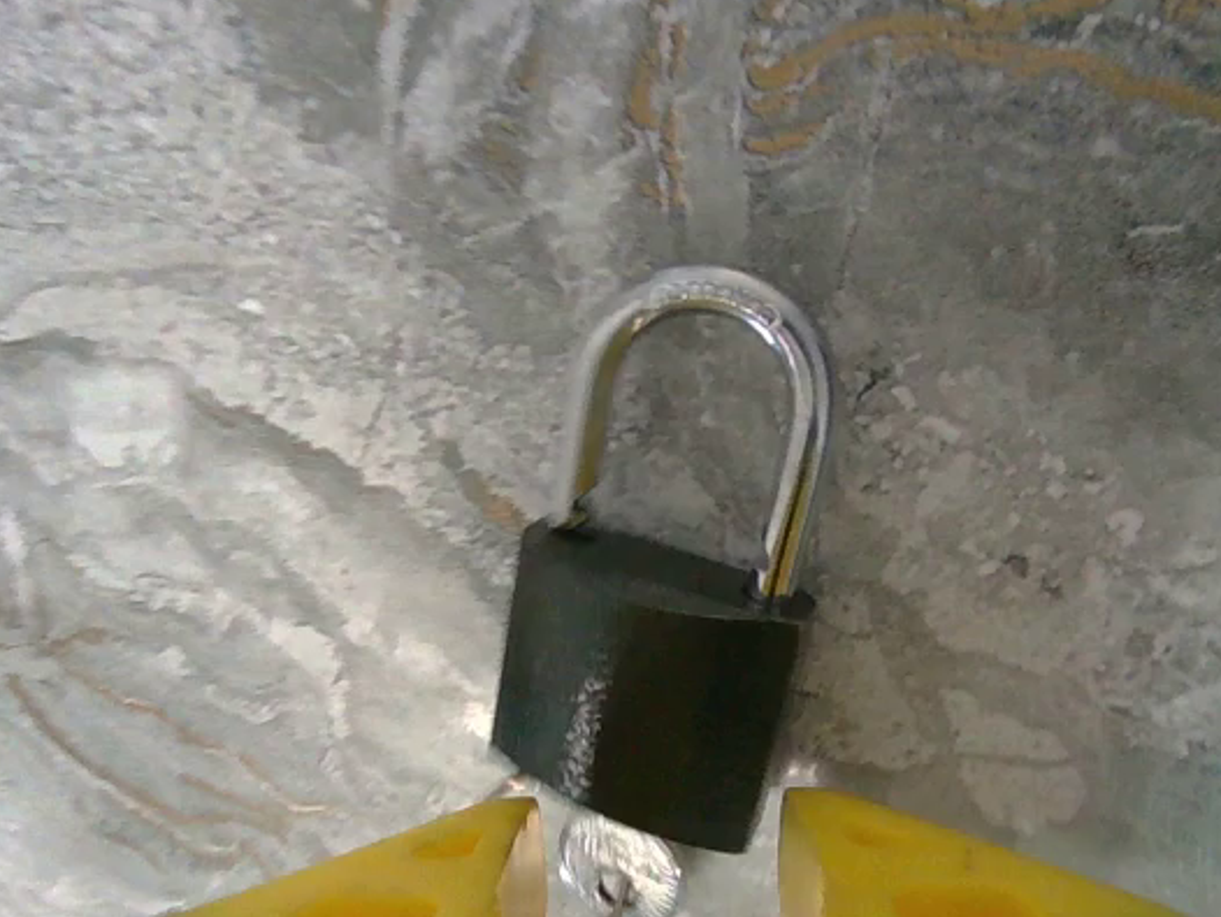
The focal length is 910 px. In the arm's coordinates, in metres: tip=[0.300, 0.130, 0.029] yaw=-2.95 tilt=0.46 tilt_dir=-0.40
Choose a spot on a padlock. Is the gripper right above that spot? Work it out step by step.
Padlock: at (646, 674)
Where the gripper would land: (664, 838)
Error right in the image ≈ -0.001 m
Error up in the image ≈ 0.019 m
Image right, in the arm's axes = (cos(yaw), sin(yaw)) = (cos(-2.95), sin(-2.95)) = (-0.982, -0.190)
Image up, in the arm's axes = (-sin(yaw), cos(yaw)) = (0.190, -0.982)
Move = error right * image right + error up * image up = -0.001 * (-0.982, -0.190) + 0.019 * (0.190, -0.982) = (0.005, -0.018) m
New position = tip + move = (0.300, 0.130) + (0.005, -0.018) = (0.305, 0.112) m
Distance to move = sqrt(0.005^2 + (-0.018)^2) = 0.019 m
Lined up (within 0.02 m)? 0.019 < 0.02, so yes
